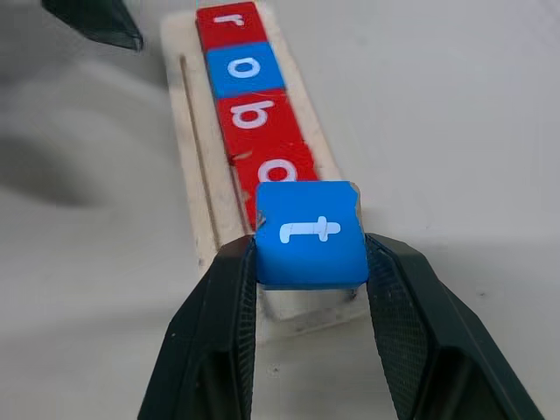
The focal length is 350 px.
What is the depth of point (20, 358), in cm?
10.5
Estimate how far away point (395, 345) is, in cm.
7.2
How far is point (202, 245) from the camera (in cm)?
12.2
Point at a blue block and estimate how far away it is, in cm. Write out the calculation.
Location: (241, 69)
Endpoints: (209, 75), (277, 63)
Span in pixels = sqrt((277 - 209)^2 + (75 - 63)^2) = 69 px
Physical span: about 2.8 cm
Distance = focal length * physical span / span in pixels = 350 * 2.8 / 69 = 14.2 cm
